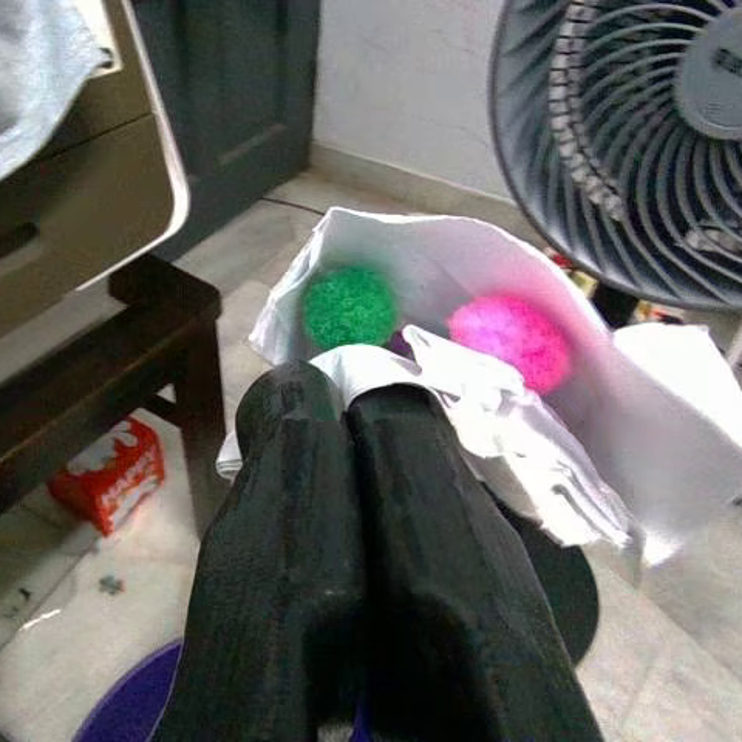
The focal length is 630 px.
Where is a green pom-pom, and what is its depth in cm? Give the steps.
Location: (348, 306)
Edges: (300, 311), (393, 303)
Apparent size = √((393 - 300)² + (311 - 303)²) = 93 px
Actual size ≈ 1.8 cm
Depth = focal length × actual size / apparent size = 630 × 1.8 / 93 = 12.2 cm
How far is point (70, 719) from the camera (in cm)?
71.8
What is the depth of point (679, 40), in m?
0.318
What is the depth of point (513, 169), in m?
0.387
